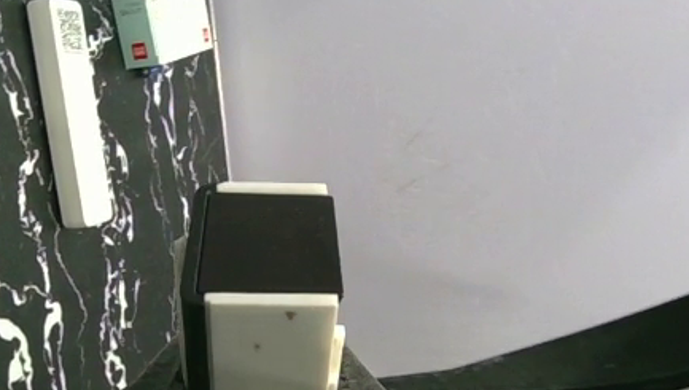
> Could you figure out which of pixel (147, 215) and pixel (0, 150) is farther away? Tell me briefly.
Pixel (147, 215) is more distant.
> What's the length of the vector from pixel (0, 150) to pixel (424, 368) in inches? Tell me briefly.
22.1 inches
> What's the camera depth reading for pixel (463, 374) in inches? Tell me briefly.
About 7.1 inches from the camera.
